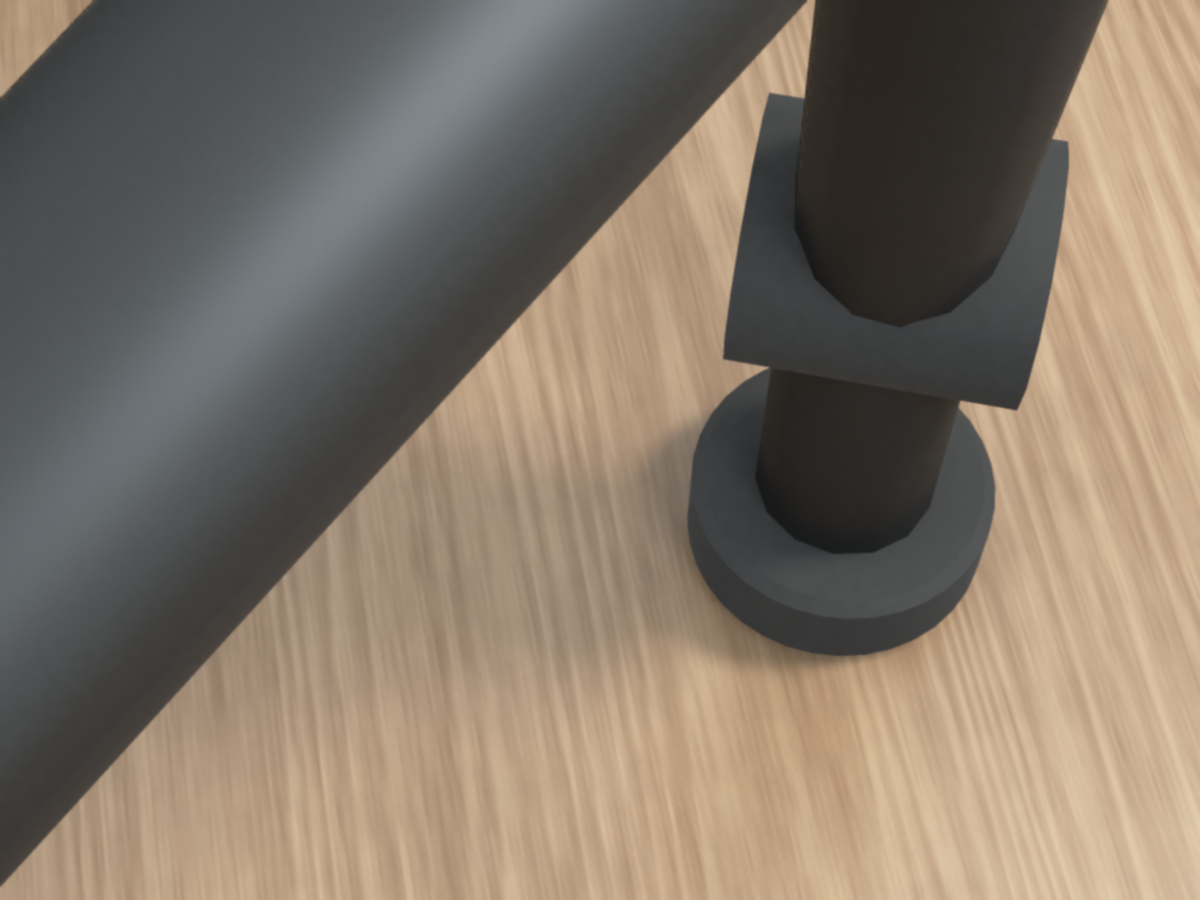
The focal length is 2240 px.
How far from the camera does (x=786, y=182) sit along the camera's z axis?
58.4 centimetres

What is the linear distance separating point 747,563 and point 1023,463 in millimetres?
120

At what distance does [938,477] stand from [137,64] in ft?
1.721

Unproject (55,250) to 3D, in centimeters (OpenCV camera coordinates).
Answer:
(-5.3, -2.0, 22.0)

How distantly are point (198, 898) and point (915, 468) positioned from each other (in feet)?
0.832

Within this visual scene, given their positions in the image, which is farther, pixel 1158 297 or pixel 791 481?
pixel 1158 297

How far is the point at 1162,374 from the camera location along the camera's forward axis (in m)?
0.787

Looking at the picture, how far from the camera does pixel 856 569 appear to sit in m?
0.706

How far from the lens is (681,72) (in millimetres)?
240

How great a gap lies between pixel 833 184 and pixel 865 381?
10.8 centimetres

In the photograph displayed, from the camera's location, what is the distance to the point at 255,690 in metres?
0.720

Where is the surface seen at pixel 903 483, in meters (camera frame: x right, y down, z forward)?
(0.091, 0.010, 0.676)

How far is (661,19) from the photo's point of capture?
0.233 meters

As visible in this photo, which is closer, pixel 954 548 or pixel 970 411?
pixel 954 548

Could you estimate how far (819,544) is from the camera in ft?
2.320

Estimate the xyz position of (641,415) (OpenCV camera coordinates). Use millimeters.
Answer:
(14, -12, 775)

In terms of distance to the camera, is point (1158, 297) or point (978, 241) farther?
point (1158, 297)

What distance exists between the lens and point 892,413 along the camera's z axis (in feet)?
2.089

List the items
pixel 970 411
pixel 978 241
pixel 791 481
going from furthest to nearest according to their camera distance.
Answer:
pixel 970 411 → pixel 791 481 → pixel 978 241

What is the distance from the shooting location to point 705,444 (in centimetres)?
73.0

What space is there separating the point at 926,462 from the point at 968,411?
0.365 ft

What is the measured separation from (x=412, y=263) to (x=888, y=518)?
1.569 feet

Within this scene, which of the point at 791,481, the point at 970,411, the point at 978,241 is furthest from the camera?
the point at 970,411
